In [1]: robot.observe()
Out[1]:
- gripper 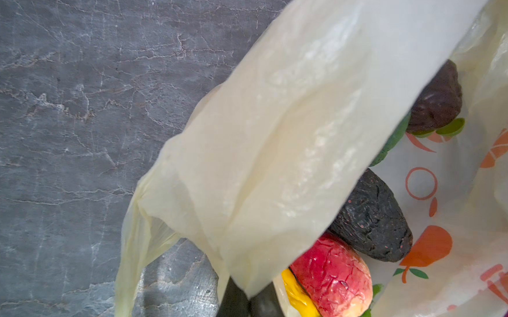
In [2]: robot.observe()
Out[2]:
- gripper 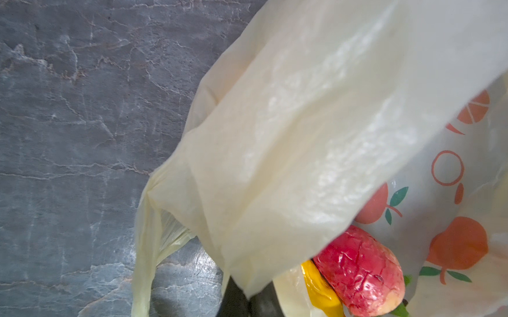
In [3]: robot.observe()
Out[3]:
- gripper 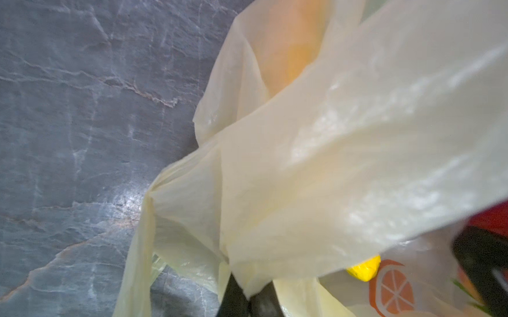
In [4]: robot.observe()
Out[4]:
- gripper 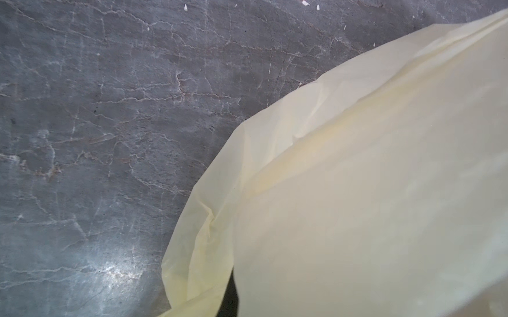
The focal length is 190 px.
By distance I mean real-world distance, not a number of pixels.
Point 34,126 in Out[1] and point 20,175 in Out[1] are 3.4 centimeters apart.
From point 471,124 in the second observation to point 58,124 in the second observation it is 33.4 centimeters.
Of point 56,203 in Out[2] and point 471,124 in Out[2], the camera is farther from point 471,124 in Out[2].
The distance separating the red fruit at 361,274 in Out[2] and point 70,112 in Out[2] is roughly 21.1 centimeters.
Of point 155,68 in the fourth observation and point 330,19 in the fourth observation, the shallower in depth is point 155,68 in the fourth observation.
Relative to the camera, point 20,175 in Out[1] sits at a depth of 13.4 centimeters.
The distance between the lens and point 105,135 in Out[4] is 12.5 centimeters.
